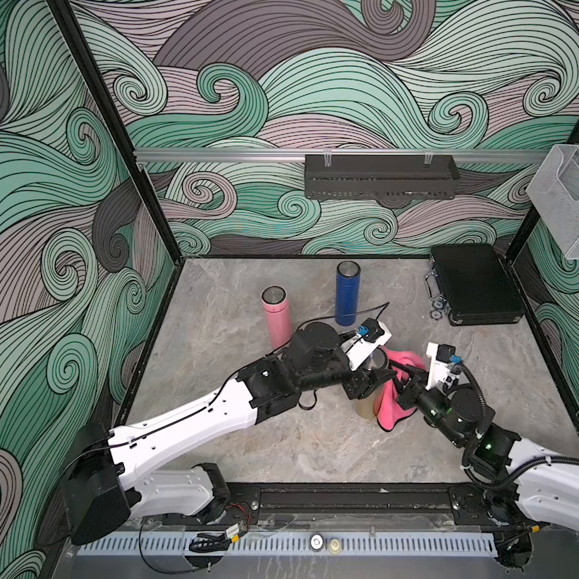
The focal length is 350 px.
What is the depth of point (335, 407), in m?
0.90
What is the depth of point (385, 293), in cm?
114.2
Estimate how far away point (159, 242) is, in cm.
117.9
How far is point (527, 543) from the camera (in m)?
0.71
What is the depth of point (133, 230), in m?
1.02
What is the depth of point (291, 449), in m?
0.83
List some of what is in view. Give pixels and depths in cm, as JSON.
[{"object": "blue thermos", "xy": [347, 272], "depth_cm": 90.1}, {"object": "black case", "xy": [461, 271], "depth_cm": 115.3}, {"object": "metal rings on case", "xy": [434, 288], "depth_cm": 114.6}, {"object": "white slotted cable duct", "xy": [419, 545], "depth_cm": 70.6}, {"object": "black base rail", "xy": [255, 503], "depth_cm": 74.4}]
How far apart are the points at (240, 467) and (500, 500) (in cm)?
54.3
